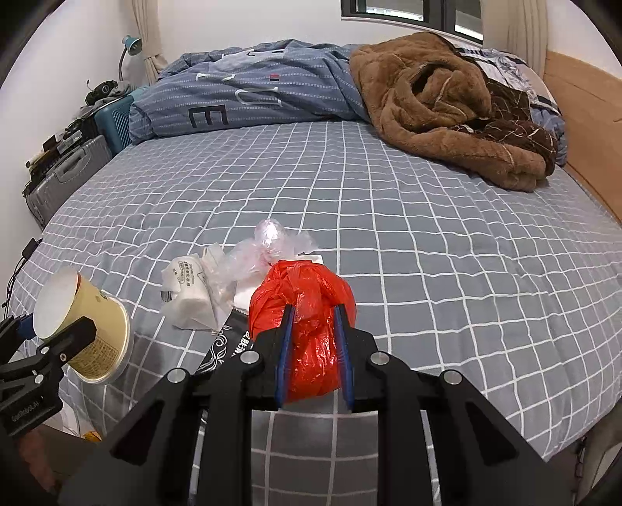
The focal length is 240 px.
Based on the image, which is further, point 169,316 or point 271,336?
point 169,316

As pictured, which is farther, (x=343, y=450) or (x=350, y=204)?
(x=350, y=204)

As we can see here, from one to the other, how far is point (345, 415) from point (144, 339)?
0.22 meters

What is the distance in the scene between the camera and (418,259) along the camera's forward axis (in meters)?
0.28

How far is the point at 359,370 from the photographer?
2.73 inches

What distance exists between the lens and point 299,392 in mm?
101

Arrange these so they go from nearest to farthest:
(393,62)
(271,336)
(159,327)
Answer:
(271,336)
(159,327)
(393,62)

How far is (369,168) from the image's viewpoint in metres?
0.46

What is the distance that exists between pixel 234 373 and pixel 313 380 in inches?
1.86

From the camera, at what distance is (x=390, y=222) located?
32.7 centimetres

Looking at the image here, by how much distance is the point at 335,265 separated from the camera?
0.901ft

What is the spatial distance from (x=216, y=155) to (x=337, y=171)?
1.101 ft

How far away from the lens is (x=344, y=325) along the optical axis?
0.09 metres

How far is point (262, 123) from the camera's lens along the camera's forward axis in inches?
27.85

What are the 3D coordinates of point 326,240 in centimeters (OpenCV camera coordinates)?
(1.2, -1.7, 30.3)

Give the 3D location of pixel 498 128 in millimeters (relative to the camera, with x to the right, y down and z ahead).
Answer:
(478, -329, 431)

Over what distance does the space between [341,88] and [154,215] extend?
647 mm

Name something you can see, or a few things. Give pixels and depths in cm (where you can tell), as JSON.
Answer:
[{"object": "white tissue pack", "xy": [186, 288], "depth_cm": 21.0}, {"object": "tub", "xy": [103, 319]}, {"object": "crumpled red plastic bag", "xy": [306, 307], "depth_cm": 11.9}]
